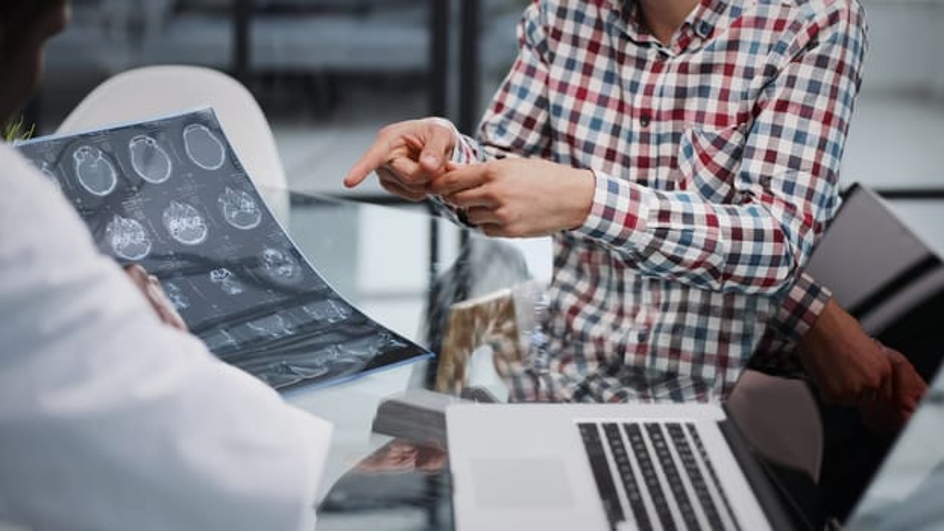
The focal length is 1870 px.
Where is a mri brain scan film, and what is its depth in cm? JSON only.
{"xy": [214, 249], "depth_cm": 175.0}
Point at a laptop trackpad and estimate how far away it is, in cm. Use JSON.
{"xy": [521, 483], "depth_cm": 143.2}
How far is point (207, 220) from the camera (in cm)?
177.0
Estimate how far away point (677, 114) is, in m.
1.875
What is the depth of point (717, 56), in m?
1.837
